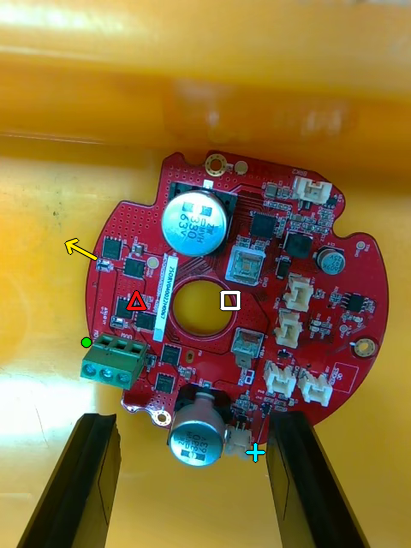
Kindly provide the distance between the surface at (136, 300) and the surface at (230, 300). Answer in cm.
2.9 centimeters
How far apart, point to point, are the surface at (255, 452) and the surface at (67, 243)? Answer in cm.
10.3 centimeters
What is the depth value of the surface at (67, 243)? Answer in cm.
10.3 centimeters
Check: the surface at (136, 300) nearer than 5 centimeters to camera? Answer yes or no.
no
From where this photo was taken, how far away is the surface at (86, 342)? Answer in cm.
11.2 centimeters
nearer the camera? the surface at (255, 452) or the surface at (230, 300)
the surface at (230, 300)
